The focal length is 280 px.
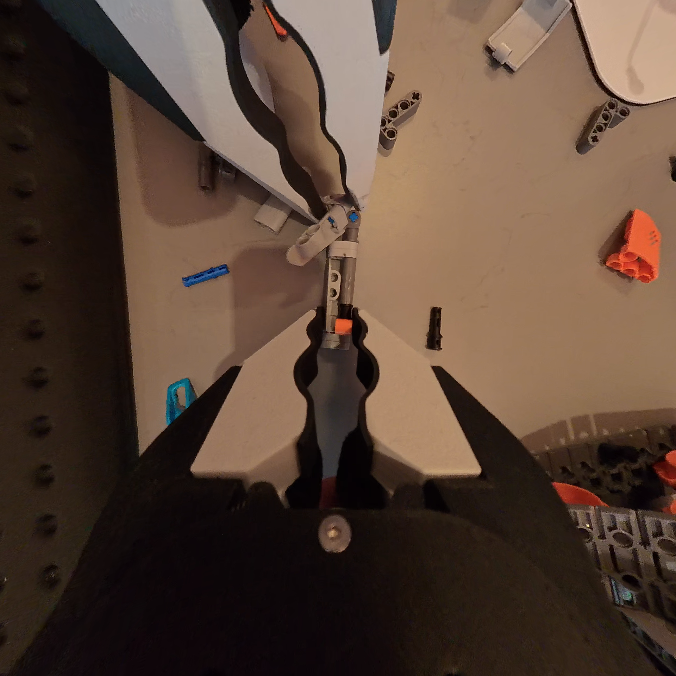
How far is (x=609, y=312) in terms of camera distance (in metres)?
0.166

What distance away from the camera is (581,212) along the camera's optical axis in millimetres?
168

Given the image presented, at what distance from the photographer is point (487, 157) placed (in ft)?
0.543

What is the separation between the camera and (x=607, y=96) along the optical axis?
0.562 feet

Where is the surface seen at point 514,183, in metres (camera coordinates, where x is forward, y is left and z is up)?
(0.166, -0.103, 0.090)

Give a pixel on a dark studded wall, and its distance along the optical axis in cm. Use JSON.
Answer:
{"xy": [55, 329], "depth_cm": 12.8}

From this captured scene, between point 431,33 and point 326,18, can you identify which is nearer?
point 326,18

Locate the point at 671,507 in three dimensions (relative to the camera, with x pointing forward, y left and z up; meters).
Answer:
(0.118, -0.139, -0.071)

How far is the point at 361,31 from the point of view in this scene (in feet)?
0.256

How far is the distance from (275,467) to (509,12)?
27.4 centimetres

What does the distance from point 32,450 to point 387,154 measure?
0.228 m

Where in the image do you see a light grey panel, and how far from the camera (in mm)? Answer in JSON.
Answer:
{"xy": [523, 32], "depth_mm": 167}

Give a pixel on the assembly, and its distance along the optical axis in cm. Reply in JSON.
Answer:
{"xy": [342, 278], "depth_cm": 14.7}

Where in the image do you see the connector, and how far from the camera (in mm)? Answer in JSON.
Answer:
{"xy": [314, 239], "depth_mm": 133}

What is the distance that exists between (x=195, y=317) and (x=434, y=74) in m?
0.196

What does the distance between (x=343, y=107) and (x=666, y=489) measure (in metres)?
0.254

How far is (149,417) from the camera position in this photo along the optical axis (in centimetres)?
14.8

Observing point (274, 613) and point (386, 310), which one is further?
point (386, 310)

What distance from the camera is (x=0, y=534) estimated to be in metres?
0.123

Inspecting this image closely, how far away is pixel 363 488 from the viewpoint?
15.3cm

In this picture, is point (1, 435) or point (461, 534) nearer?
point (461, 534)
